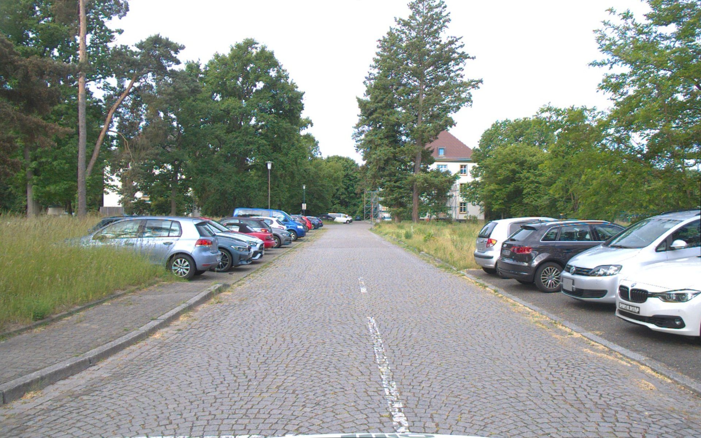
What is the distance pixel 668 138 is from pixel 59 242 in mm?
15905

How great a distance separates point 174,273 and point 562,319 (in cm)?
850

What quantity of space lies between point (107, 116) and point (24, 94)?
4912 centimetres

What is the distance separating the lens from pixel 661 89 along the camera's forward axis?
16.0 meters

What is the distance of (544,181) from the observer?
72.3 metres

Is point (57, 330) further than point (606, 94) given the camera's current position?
No

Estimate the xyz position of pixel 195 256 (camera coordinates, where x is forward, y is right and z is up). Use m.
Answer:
(14.12, -3.84, -0.94)

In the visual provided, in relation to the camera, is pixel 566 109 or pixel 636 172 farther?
pixel 566 109

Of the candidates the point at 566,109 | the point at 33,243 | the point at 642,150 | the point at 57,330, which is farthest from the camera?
the point at 566,109

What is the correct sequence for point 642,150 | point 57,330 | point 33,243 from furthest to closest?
point 642,150
point 33,243
point 57,330

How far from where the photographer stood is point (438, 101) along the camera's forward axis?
245ft

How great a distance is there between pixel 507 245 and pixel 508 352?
6.09 metres

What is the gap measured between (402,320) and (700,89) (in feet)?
44.9

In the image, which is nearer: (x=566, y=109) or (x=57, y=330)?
(x=57, y=330)

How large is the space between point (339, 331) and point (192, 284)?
6242mm

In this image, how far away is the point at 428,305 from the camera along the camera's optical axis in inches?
412

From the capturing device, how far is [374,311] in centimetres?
968

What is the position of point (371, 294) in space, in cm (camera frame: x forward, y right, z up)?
(1192, 31, -152)

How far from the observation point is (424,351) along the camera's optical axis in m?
6.88

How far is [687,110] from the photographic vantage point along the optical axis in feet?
55.5

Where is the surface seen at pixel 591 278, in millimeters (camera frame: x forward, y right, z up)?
(9838, 3920, -1007)

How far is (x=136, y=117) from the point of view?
61.5 meters

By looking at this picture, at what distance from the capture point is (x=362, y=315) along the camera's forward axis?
9308 millimetres
